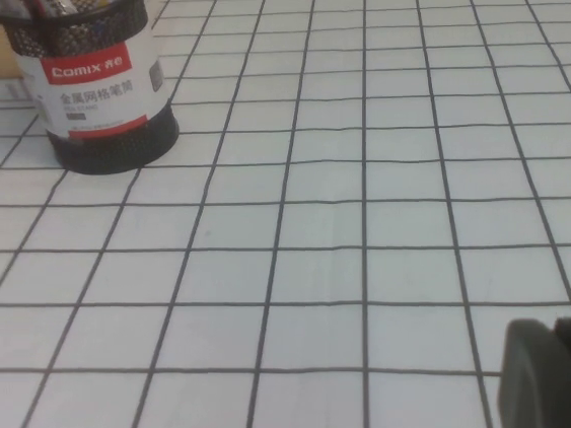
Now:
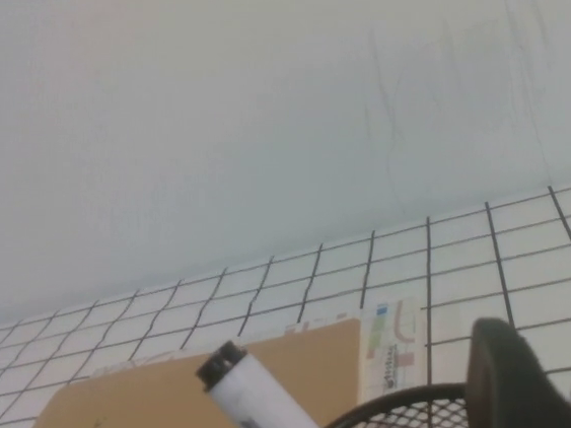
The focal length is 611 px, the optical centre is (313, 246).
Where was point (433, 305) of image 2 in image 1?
[172, 1]
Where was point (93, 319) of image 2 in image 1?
out of view
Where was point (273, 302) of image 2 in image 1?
out of view
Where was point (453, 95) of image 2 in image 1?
out of view
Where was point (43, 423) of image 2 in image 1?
out of view
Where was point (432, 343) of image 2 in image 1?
[162, 18]
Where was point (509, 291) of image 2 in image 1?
out of view
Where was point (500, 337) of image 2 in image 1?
on the gripper
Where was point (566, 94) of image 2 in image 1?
out of view
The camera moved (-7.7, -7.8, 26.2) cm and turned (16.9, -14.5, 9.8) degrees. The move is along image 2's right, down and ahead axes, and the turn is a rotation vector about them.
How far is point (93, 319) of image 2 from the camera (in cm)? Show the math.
Match in image 1: out of view, so can't triangulate
Depth by eye ≈ 59.0 cm
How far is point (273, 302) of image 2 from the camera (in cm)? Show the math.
Match in image 1: out of view, so can't triangulate
Depth by eye ≈ 48.8 cm
